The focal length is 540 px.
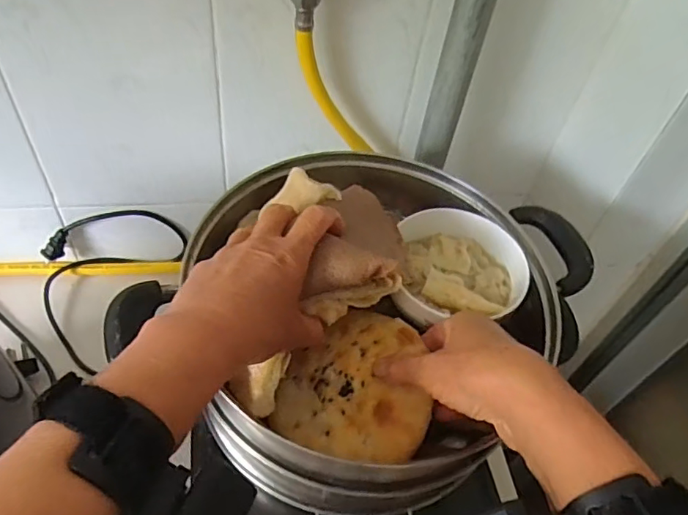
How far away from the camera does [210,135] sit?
587 millimetres

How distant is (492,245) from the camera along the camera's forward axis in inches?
18.38

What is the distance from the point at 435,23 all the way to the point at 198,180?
1.037 feet

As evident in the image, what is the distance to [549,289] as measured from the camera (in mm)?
422

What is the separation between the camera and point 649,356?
2.268 feet

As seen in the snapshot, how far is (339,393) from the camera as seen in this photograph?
38.2 centimetres

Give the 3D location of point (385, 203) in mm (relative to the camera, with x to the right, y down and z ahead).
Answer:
(42, -56, 551)

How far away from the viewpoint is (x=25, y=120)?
537mm

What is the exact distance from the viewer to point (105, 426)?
8.29 inches

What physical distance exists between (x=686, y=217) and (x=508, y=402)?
1.454 ft

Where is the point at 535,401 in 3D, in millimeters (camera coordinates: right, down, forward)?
(93, 71, 269)

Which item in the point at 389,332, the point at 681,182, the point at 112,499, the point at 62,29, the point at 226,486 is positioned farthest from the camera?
the point at 681,182

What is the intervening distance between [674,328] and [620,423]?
0.149 metres

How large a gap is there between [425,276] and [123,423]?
281mm

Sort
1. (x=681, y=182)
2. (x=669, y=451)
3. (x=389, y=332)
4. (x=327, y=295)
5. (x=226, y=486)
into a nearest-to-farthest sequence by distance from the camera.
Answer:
(x=226, y=486), (x=327, y=295), (x=389, y=332), (x=681, y=182), (x=669, y=451)

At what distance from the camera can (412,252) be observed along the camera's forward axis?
0.458m

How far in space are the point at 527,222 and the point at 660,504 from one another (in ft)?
0.921

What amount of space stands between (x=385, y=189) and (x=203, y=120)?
0.210 meters

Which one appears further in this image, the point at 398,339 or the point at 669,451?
the point at 669,451

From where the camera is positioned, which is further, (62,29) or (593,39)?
(593,39)

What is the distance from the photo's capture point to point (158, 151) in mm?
598

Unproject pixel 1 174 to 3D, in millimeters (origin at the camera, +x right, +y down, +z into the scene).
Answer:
(-391, -95, 593)
